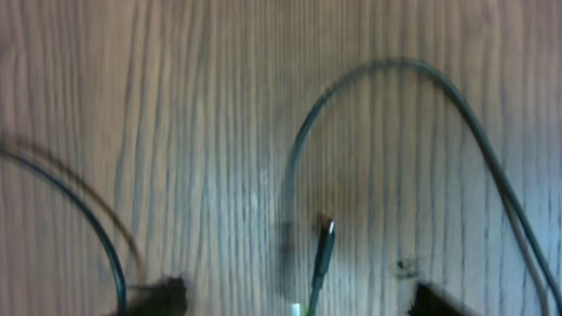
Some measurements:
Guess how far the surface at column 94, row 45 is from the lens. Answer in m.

0.222 metres

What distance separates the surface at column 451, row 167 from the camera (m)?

0.189 metres

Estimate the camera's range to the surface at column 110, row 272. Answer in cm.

22.3 centimetres

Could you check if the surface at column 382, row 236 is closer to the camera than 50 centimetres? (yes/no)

yes

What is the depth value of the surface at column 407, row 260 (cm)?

19.3 centimetres

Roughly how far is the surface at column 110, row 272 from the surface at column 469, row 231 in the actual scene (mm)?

217 millimetres

